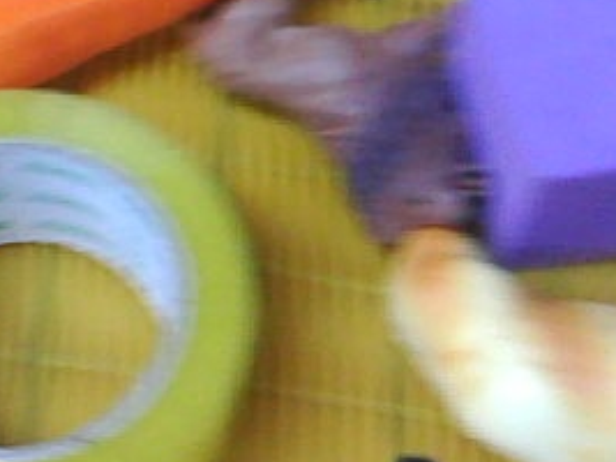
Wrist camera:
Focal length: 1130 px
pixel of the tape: <10, 322>
